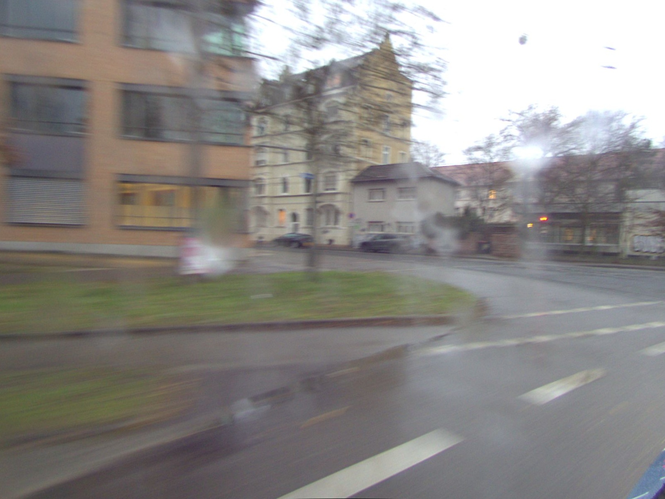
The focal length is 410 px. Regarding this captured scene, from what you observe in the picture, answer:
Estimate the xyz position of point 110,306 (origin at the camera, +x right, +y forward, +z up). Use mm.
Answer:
(-3748, 7140, -927)

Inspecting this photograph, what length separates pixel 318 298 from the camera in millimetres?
8323

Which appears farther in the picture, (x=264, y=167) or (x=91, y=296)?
(x=264, y=167)

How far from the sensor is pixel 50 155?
16.7 meters

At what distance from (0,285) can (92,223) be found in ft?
28.4

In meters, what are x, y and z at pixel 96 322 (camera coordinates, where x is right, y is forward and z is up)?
(-3.39, 6.06, -1.00)

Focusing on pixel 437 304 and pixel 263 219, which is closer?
pixel 437 304

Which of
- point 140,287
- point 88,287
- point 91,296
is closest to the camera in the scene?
point 91,296

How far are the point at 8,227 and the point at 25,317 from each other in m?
13.5

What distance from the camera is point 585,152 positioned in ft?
107

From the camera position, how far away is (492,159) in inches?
1499

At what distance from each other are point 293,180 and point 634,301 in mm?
40081

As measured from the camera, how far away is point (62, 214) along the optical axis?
1679 centimetres

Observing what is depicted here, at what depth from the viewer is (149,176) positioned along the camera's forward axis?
16946mm

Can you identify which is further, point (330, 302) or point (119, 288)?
point (119, 288)

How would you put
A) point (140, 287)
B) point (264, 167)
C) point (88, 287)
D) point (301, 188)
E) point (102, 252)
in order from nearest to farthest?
point (88, 287) → point (140, 287) → point (102, 252) → point (301, 188) → point (264, 167)

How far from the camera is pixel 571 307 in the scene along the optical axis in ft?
29.9

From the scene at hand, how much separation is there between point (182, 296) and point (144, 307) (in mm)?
1328

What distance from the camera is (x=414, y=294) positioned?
919 cm

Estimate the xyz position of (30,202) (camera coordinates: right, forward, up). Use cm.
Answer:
(-1187, 1664, 177)

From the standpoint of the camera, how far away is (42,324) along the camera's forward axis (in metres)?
5.83

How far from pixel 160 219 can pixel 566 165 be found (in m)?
28.6

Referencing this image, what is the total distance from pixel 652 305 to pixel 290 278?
8694 mm
